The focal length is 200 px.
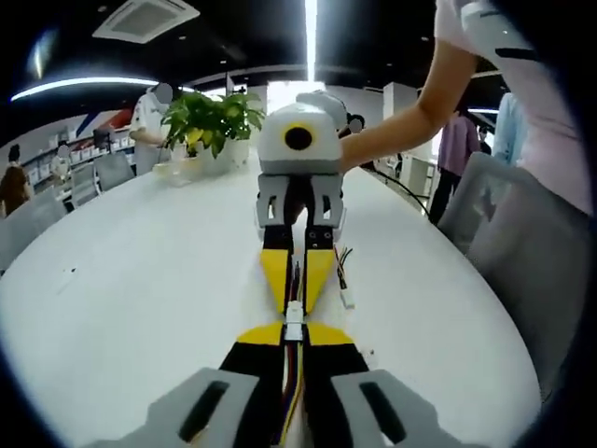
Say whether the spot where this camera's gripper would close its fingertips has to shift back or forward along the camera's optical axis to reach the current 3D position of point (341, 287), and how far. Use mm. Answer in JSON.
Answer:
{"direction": "forward", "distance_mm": 48}

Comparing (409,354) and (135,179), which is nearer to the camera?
(409,354)

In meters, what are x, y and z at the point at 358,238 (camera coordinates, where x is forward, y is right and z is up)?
(0.257, 0.083, -0.010)

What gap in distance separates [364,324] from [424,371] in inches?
2.57

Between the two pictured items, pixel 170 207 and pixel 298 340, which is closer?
pixel 298 340

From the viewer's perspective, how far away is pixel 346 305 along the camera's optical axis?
0.153 m

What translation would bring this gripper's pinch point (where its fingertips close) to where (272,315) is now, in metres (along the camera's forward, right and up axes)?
(0.022, -0.017, -0.016)

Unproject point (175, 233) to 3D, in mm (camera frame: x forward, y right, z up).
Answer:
(256, -182, -4)

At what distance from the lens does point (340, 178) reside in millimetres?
186

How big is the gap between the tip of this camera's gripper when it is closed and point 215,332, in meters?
0.065

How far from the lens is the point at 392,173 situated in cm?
395.2

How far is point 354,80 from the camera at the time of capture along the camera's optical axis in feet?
13.567

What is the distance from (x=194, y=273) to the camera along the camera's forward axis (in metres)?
0.183

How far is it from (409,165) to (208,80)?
572.3 centimetres

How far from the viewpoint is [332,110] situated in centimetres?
15.3

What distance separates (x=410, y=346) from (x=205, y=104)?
0.715 meters

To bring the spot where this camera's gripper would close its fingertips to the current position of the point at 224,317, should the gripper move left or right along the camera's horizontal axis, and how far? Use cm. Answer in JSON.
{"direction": "left", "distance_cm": 5.6}

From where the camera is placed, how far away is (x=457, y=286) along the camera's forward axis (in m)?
0.163

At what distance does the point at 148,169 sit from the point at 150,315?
4.480 ft

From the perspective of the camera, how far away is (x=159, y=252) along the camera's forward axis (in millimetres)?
212

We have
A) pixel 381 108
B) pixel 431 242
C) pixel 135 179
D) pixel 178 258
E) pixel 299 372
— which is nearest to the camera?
pixel 299 372

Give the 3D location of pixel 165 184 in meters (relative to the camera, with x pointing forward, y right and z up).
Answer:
(0.554, -0.452, 0.161)

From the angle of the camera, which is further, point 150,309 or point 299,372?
point 150,309

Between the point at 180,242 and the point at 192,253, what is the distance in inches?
1.63

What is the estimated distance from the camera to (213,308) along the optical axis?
146 mm

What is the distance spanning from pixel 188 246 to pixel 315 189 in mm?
175

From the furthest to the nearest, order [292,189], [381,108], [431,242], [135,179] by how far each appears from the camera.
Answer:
[381,108] → [135,179] → [431,242] → [292,189]
